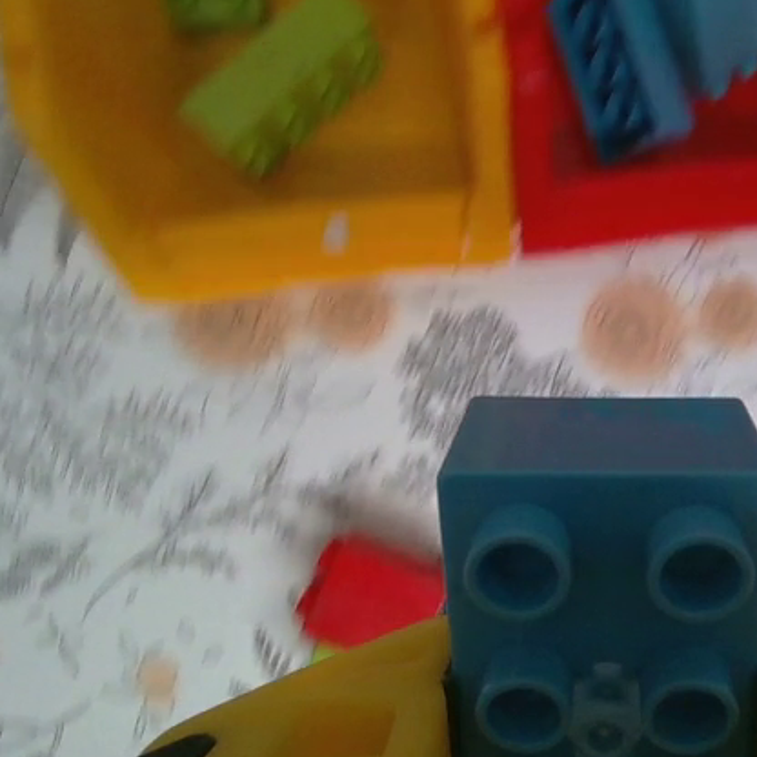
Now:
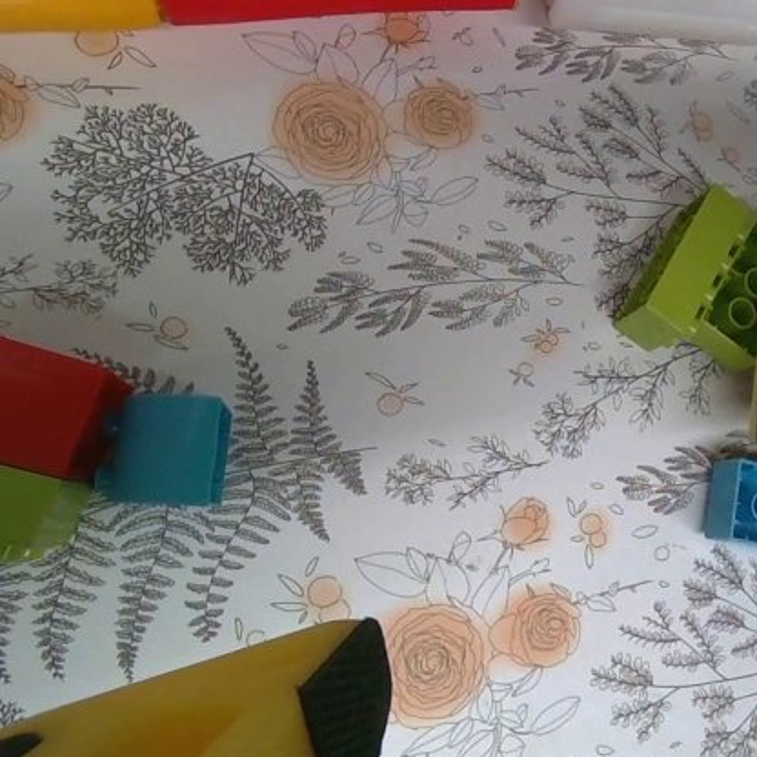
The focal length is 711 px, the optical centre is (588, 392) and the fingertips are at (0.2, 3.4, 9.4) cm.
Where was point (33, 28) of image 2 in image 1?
[408, 261]
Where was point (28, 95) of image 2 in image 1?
[392, 310]
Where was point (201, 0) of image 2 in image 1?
[550, 234]
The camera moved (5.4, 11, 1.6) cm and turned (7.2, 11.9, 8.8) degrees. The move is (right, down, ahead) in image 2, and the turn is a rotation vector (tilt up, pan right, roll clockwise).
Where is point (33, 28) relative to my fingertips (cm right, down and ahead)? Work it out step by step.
Match in image 1: (408, 261)
Lens distortion: small
With the camera's turn undone = (408, 261) rotated by (-7.2, -11.9, -8.8) degrees = (231, 388)
Parallax in y = 388 − 28 = 360 px
Pixels from centre = 388 − 392 = -4 px
Depth = (focal length × move down − pixels from centre × move ahead) / parallax = (711 × 11 − (-4) × 1.6) / 360 = (7821 − (-6.4)) / 360 = 7827.4 / 360 = 21.7 cm
Right of the camera ≈ -17.1 cm
Down from the camera ≈ -11.2 cm
From the fingertips = (right, down, depth) − fingertips = (-17.1, -11.2, 21.7) − (0.2, 3.4, 9.4) = (-17.3, -14.6, 12.3) cm
Between the fingers? no
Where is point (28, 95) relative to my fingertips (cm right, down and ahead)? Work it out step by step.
Match in image 1: (392, 310)
Lens distortion: small
With the camera's turn undone = (392, 310) rotated by (-7.2, -11.9, -8.8) degrees = (218, 442)
Parallax in y = 442 − 95 = 347 px
Pixels from centre = 442 − 392 = 50 px
Depth = (focal length × move down − pixels from centre × move ahead) / parallax = (711 × 11 − 50 × 1.6) / 347 = (7821 − 80) / 347 = 7741 / 347 = 22.3 cm
Right of the camera ≈ -17.8 cm
Down from the camera ≈ -9.4 cm
From the fingertips = (right, down, depth) − fingertips = (-17.8, -9.4, 22.3) − (0.2, 3.4, 9.4) = (-18.0, -12.8, 12.9) cm
Between the fingers? no
